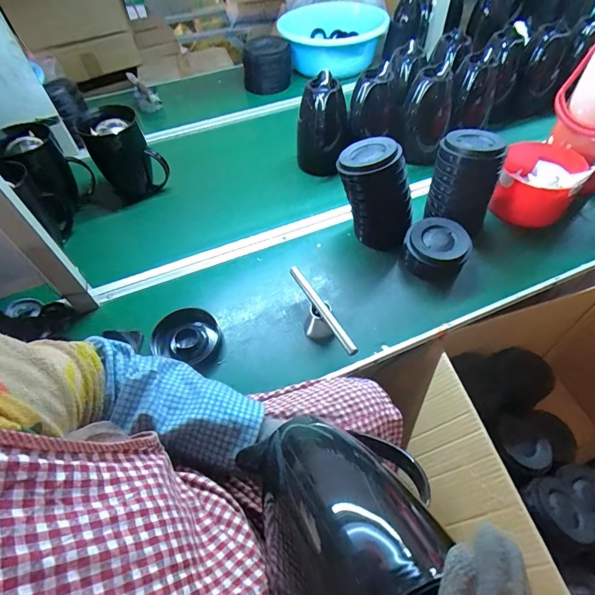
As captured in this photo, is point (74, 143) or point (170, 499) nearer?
point (170, 499)

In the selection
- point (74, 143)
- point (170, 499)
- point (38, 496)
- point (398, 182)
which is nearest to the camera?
point (38, 496)

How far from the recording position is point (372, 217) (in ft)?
2.566

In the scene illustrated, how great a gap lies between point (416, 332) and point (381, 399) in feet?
0.550

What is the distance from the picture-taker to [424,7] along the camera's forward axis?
1.206m

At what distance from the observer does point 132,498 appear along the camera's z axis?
25.6 centimetres

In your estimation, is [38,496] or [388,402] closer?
[38,496]

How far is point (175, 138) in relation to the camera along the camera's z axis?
975 mm

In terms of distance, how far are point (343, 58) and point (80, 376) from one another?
1248 mm

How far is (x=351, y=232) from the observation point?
32.62 inches

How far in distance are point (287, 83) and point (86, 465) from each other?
134.0cm

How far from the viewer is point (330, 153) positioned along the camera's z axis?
0.963 metres

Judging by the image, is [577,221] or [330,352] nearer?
[330,352]

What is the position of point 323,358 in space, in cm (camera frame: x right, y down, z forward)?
(4.6, 10.7, 64.8)

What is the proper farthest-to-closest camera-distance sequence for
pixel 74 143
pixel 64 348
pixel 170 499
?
pixel 74 143 → pixel 64 348 → pixel 170 499

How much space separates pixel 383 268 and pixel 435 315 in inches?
5.75

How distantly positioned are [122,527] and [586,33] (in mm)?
1466

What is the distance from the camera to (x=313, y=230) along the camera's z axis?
0.828 metres

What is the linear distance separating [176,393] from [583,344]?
973 millimetres

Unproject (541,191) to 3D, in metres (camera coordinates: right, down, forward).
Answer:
(0.494, -0.215, 0.744)

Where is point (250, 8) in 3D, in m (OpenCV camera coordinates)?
(-0.289, -1.796, 2.279)

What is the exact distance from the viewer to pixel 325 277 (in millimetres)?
756

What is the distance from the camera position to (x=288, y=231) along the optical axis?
0.824 m
